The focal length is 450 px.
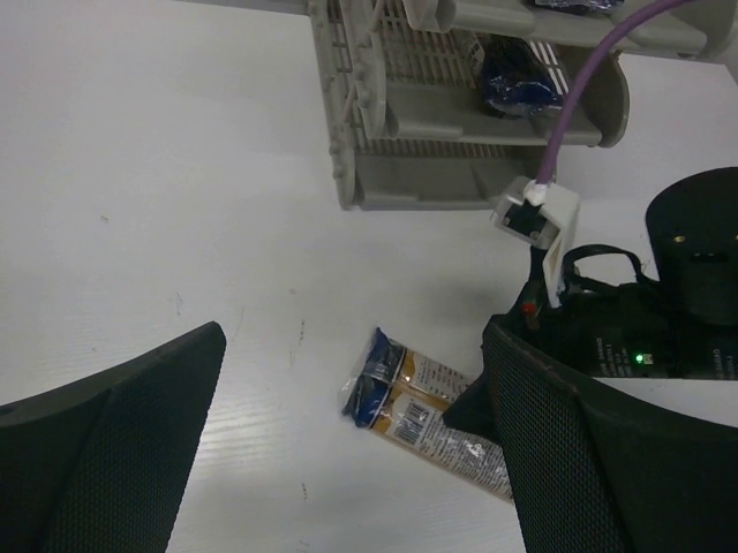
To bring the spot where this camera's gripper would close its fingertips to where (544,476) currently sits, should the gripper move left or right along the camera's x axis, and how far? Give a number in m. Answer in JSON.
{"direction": "right", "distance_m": 0.043}

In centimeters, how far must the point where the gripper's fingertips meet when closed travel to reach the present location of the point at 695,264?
17.9

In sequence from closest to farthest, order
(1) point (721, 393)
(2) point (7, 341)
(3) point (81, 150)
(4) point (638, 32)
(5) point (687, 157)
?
(4) point (638, 32) < (2) point (7, 341) < (3) point (81, 150) < (1) point (721, 393) < (5) point (687, 157)

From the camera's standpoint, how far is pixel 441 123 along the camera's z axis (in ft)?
1.218

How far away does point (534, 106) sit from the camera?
40.0 centimetres

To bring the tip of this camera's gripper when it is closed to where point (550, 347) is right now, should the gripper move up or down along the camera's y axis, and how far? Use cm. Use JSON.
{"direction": "down", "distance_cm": 2.5}

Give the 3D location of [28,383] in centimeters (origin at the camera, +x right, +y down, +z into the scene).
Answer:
(-25.1, 7.5, 33.0)

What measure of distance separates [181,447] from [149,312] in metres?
0.288

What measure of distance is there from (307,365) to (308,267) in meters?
0.092

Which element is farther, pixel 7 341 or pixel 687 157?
pixel 687 157

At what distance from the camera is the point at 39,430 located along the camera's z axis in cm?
6.6

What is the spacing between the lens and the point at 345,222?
45.3 cm

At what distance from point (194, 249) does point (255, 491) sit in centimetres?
20.9

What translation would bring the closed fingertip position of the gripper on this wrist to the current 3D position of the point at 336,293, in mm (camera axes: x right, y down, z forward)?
(-24, -5, 272)

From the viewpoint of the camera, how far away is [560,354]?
27.9 centimetres

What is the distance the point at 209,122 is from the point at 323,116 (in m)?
0.121

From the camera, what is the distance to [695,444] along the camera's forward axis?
0.052 meters

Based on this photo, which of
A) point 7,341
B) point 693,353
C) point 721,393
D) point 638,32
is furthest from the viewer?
point 721,393

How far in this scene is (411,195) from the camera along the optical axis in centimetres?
47.0

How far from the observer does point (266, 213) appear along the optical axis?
1.426 feet

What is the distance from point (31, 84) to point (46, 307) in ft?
0.745

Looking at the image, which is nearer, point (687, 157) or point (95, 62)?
point (95, 62)

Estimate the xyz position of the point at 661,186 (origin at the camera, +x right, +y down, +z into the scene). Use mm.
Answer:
(394, -128, 605)

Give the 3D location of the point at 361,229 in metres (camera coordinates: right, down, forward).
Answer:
(-0.008, -0.051, 0.455)

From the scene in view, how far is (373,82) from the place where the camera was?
1.110ft

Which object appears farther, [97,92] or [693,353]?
[97,92]

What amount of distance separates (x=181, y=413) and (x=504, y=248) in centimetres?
43.1
